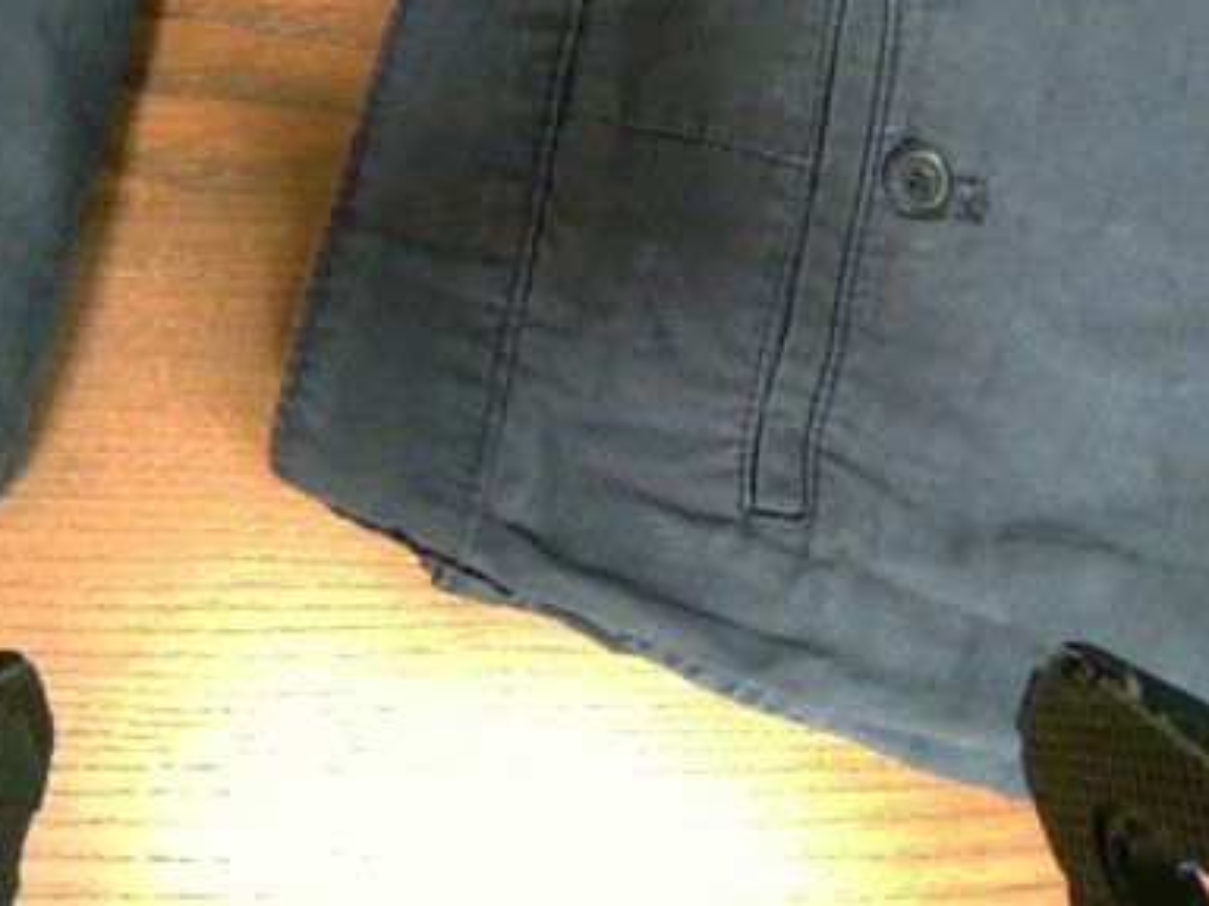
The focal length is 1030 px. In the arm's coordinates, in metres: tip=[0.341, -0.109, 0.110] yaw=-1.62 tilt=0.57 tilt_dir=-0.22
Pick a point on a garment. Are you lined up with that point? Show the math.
Garment: at (920, 313)
Going straight down, the gripper lands at: (476, 567)
Offset right in the image ≈ 0.088 m
Offset up in the image ≈ 0.051 m
Image right, in the arm's axes = (cos(yaw), sin(yaw)) = (cos(-1.62), sin(-1.62)) = (-0.049, -0.999)
Image up, in the arm's axes = (-sin(yaw), cos(yaw)) = (0.999, -0.049)
Move = offset right × image right + offset up × image up = 0.088 × (-0.049, -0.999) + 0.051 × (0.999, -0.049) = (0.047, -0.090) m
New position = tip + move = (0.341, -0.109) + (0.047, -0.090) = (0.388, -0.199) m
Length of the move = √(0.047² + (-0.090)²) = 0.102 m
Lined up (within 0.02 m)? 0.102 ≥ 0.02, so no
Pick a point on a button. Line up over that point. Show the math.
Button: at (914, 171)
Going straight down, the gripper lands at: (476, 567)
Offset right in the image ≈ 0.086 m
Offset up in the image ≈ 0.079 m
Image right, in the arm's axes = (cos(yaw), sin(yaw)) = (cos(-1.62), sin(-1.62)) = (-0.049, -0.999)
Image up, in the arm's axes = (-sin(yaw), cos(yaw)) = (0.999, -0.049)
Move = offset right × image right + offset up × image up = 0.086 × (-0.049, -0.999) + 0.079 × (0.999, -0.049) = (0.075, -0.090) m
New position = tip + move = (0.341, -0.109) + (0.075, -0.090) = (0.416, -0.199) m
Length of the move = √(0.075² + (-0.090)²) = 0.117 m
Already lined up (within 0.02 m)? 0.117 ≥ 0.02, so no
